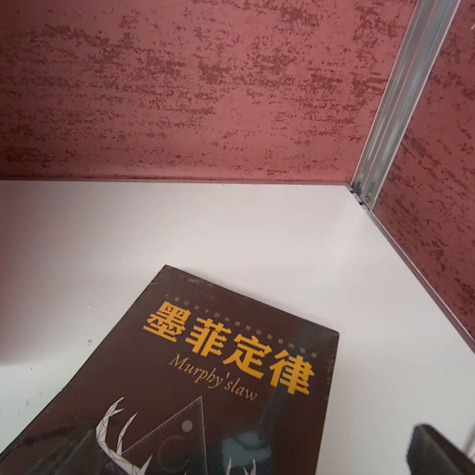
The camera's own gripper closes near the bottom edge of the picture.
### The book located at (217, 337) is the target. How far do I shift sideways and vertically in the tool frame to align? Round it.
0.02 meters to the left and 0.06 meters down.

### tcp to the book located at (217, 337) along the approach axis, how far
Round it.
0.12 meters.

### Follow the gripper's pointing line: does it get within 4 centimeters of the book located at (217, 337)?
No.

